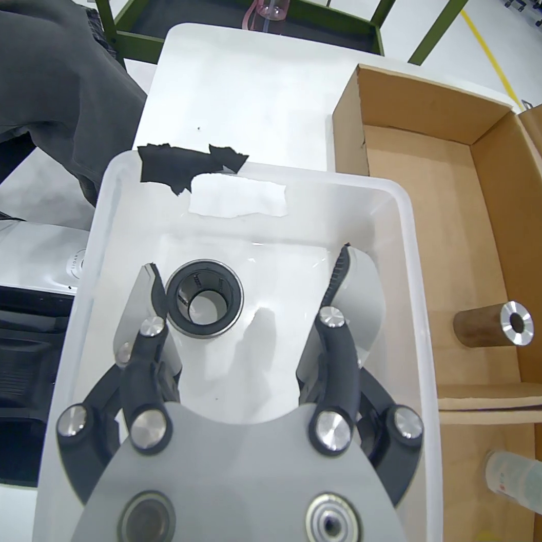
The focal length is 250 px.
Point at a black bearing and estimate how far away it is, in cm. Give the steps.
Location: (234, 299)
Edges: (203, 259), (207, 339)
Size in the image = √((207 - 203)² + (339 - 259)²) = 80 px
True size ≈ 5.2 cm
Depth = focal length × true size / size in the image = 250 × 5.2 / 80 = 16.2 cm
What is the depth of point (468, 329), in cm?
22.8
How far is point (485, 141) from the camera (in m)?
0.303
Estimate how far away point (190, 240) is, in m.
0.242
